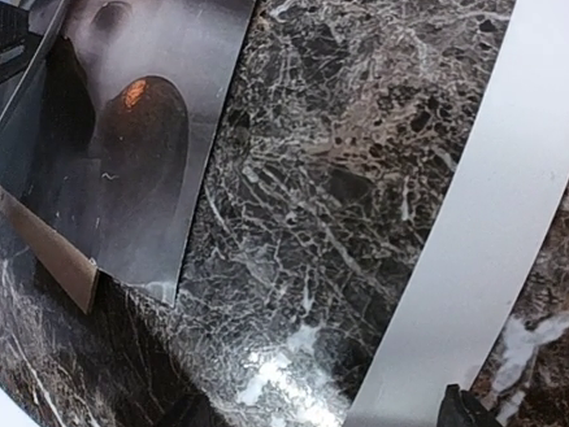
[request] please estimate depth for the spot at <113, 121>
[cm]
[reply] Depth: 18 cm.
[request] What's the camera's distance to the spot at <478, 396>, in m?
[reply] 0.09 m.
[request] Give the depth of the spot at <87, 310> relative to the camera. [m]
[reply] About 0.18 m.
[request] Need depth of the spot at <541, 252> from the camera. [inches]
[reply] 3 in or so.
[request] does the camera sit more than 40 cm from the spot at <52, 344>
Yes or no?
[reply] No
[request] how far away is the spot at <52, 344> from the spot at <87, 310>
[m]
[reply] That's roughly 0.05 m.
